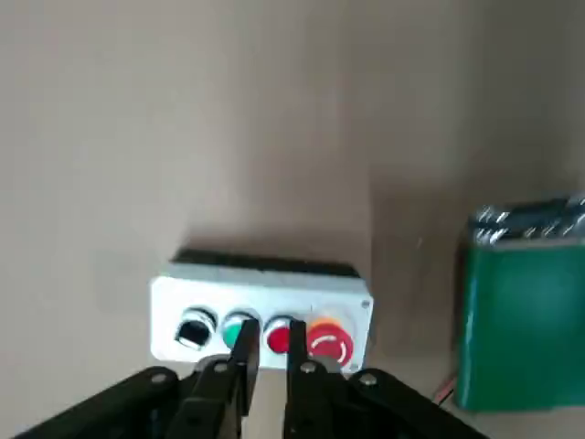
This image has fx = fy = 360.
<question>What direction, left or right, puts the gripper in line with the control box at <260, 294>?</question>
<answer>left</answer>
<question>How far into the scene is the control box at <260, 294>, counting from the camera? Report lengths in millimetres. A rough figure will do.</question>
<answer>272 mm</answer>
